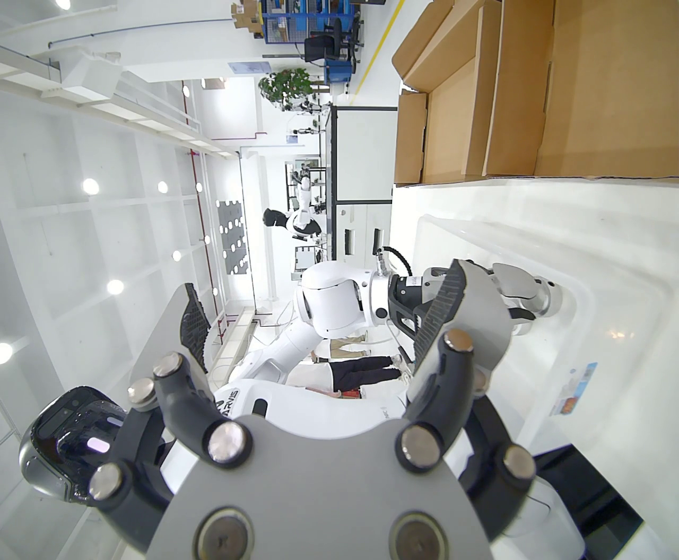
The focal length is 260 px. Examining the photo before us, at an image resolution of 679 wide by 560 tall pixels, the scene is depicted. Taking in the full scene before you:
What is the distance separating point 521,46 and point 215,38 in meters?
4.517

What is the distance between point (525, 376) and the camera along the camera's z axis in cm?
32.1

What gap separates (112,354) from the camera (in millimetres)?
3978

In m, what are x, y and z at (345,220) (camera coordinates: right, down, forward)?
(0.082, -0.222, 1.072)

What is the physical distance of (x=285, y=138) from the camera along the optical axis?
5.924 meters

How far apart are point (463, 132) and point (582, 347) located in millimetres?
418

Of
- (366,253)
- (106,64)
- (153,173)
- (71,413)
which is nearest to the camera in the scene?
(71,413)

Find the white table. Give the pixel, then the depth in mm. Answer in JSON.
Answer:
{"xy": [477, 198], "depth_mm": 419}

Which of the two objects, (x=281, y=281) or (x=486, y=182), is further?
(x=281, y=281)

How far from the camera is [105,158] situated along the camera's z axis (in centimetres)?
385.3

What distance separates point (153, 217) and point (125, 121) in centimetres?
165.9

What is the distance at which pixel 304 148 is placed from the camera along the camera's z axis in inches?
234.28

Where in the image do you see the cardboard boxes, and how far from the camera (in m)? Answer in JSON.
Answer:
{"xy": [583, 105], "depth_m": 0.227}

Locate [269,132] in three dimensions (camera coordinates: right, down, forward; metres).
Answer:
(-1.311, -3.284, 5.894)

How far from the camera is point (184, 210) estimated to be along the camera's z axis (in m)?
5.798

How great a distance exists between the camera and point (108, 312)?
3955mm

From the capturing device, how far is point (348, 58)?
3652 mm

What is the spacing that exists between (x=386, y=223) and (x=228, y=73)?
14.254ft

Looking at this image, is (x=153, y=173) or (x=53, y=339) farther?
(x=153, y=173)
